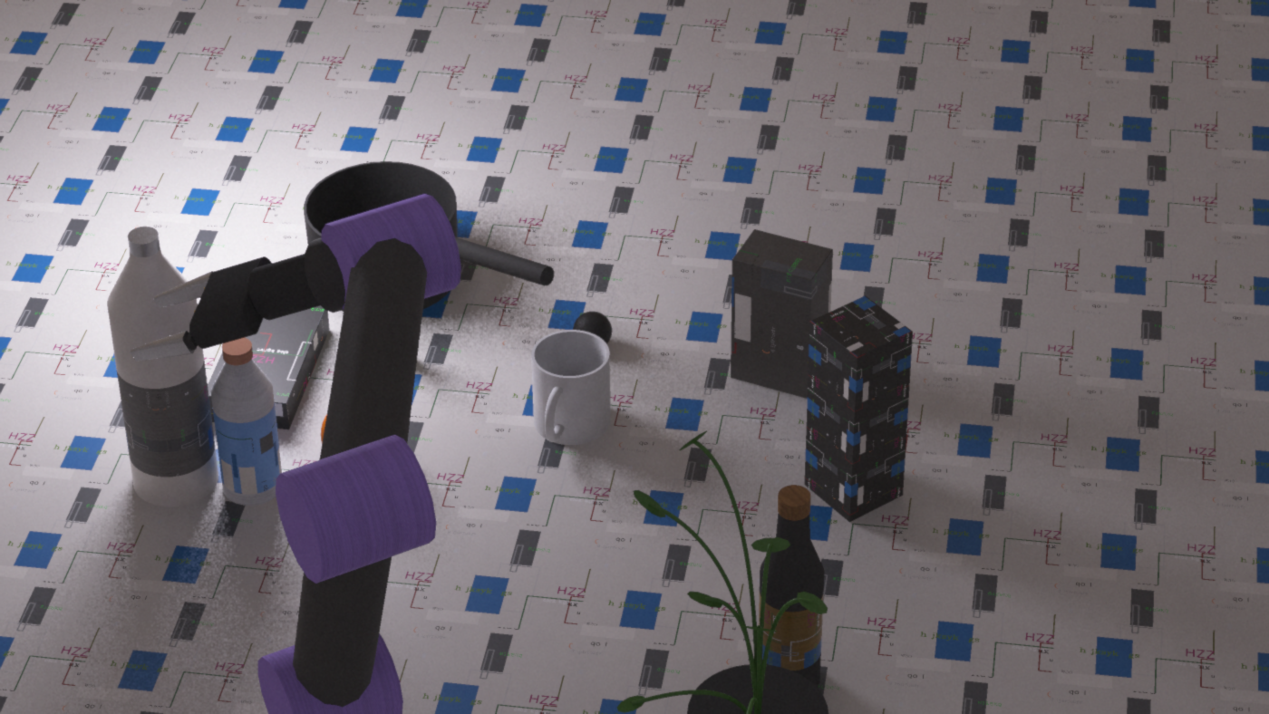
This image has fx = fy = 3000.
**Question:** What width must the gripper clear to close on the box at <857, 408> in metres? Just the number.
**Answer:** 0.10

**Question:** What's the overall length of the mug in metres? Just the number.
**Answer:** 0.12

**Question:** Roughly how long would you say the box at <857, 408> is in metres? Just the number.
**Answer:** 0.23

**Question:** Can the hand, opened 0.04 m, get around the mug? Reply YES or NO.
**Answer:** NO

